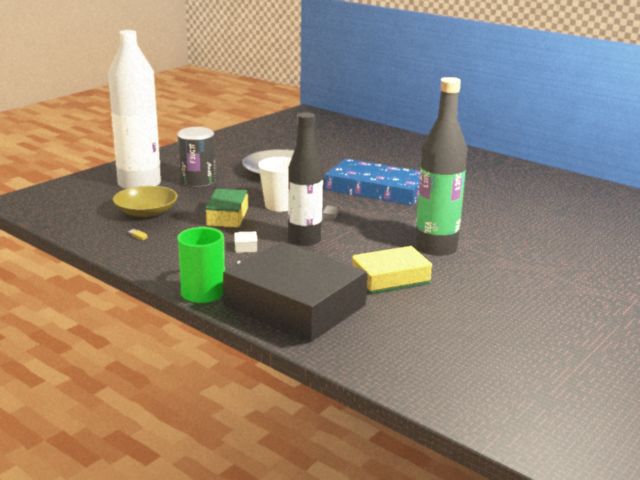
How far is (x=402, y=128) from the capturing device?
210.1cm

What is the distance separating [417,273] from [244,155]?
2.320 ft

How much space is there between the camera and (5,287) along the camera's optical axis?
10.011ft

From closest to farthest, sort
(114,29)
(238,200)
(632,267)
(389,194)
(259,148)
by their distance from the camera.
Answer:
1. (632,267)
2. (238,200)
3. (389,194)
4. (259,148)
5. (114,29)

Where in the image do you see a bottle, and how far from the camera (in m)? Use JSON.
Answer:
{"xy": [305, 186], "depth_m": 1.410}

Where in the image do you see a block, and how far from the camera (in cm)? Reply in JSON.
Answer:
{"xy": [246, 242], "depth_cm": 142.3}

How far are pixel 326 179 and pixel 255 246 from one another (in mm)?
324

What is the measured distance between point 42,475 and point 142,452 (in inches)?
10.23

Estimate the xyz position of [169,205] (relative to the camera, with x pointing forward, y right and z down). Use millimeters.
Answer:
(1547, -284, -65)

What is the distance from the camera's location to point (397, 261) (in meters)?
1.33

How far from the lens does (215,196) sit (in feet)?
5.12

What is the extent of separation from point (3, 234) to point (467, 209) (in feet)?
8.08

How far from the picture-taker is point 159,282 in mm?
1323

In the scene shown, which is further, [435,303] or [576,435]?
[435,303]

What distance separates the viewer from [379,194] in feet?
5.43

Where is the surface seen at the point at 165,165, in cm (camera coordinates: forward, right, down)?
(182.0, -34.3, -16.5)

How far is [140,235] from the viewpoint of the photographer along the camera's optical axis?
4.811 ft

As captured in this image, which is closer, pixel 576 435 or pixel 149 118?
pixel 576 435

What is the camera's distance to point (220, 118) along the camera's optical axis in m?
5.06
